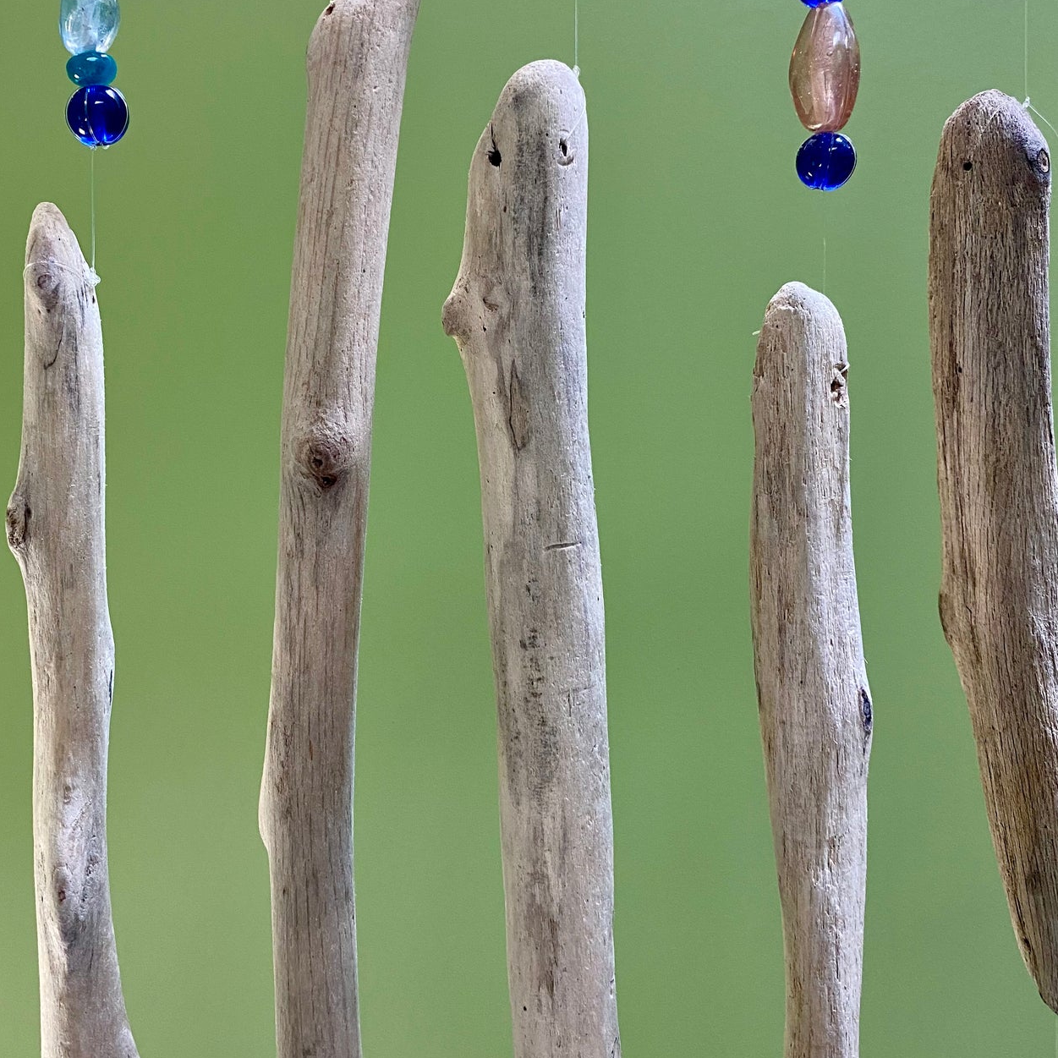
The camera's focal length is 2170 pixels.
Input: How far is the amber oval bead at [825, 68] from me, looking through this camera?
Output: About 36.0 cm
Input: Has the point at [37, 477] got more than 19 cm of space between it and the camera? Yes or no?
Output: Yes
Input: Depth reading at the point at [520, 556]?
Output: About 32.7 cm
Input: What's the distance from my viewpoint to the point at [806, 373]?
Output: About 33.6 cm
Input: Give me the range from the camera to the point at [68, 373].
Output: About 36.2 cm
